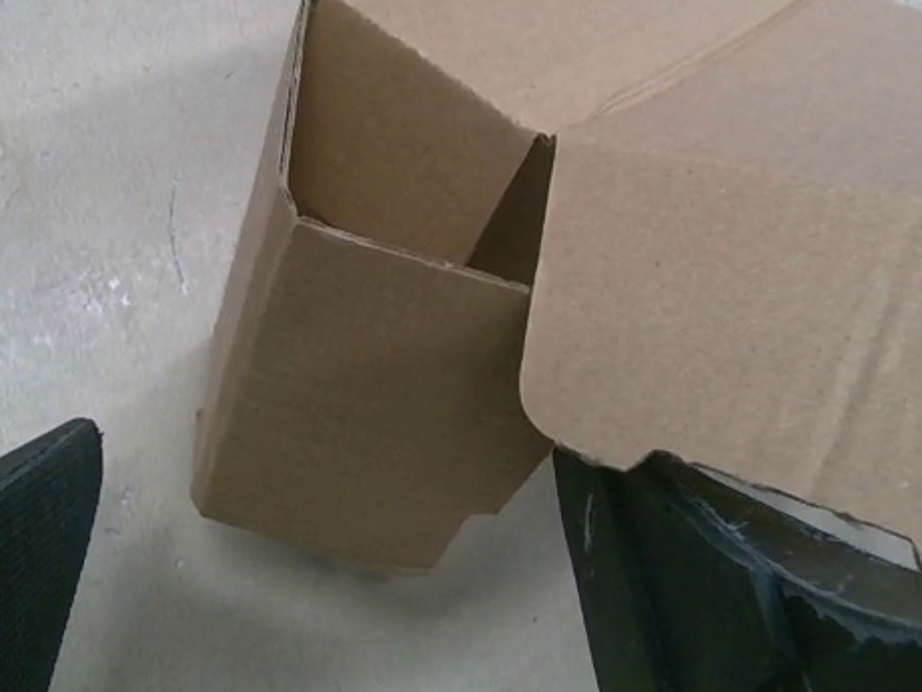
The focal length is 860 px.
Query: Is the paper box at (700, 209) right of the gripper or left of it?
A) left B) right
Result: B
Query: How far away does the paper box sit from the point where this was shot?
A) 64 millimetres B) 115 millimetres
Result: B
